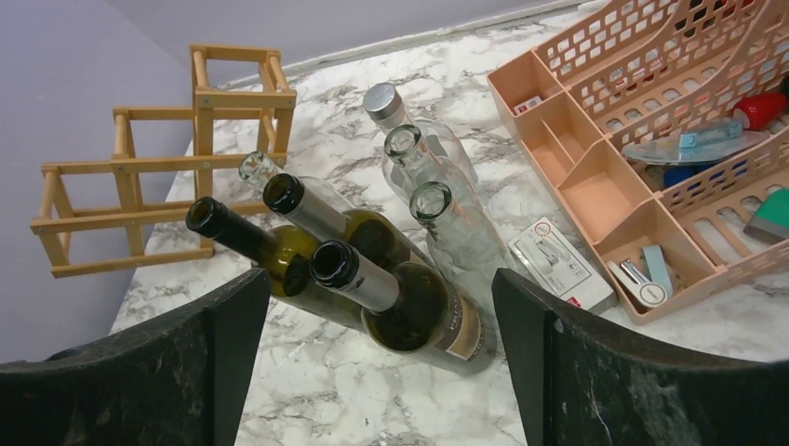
Query: Tell me how wide the silver cap is.
Result: 31 millimetres
Query: Is the small bottle at (357, 227) farther from the camera than the rack at (648, 72), or is it the other way around?
Result: The rack
Query: Find the real distance, not the image one, between the small bottle at (357, 227) and the rack at (648, 72).
Result: 410 millimetres
Query: At what distance from the camera does the silver cap appear?
Result: 355 millimetres
